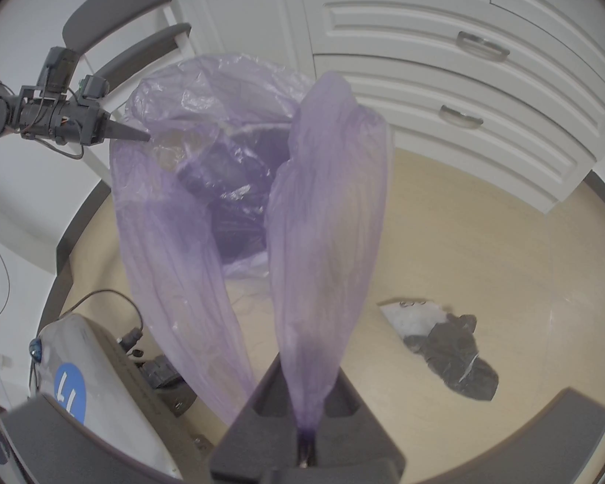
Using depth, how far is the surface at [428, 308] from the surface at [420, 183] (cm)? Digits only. 33.6
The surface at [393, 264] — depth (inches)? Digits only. 14.2
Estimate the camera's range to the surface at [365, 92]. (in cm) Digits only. 42.0
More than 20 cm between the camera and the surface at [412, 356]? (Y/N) Y
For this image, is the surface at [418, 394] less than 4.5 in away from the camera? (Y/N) N
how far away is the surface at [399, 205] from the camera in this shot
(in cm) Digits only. 42.3
